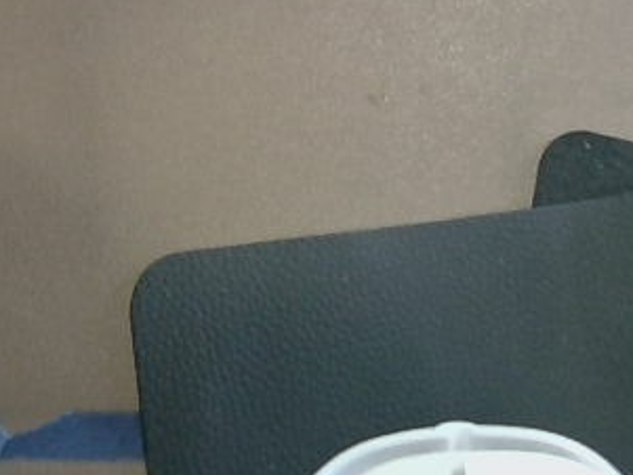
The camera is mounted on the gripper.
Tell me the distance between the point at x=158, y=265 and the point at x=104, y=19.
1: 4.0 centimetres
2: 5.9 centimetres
2
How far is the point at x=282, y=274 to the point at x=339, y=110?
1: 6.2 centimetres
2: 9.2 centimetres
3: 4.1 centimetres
3
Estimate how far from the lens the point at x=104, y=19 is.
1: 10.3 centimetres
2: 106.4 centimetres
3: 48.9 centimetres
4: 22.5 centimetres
4
